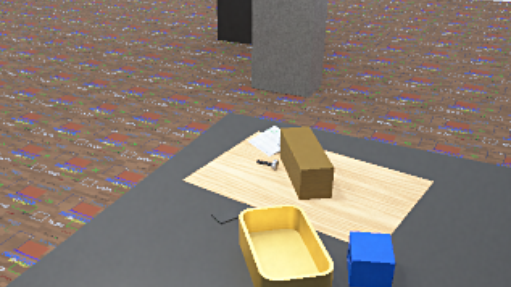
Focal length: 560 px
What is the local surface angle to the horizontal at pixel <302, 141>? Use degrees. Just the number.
0
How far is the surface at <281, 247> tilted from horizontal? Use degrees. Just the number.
0
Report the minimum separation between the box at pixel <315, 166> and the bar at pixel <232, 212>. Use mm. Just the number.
81
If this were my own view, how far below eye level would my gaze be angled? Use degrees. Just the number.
27
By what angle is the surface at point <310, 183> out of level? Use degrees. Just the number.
90
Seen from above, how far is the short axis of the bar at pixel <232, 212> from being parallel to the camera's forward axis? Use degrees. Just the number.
35
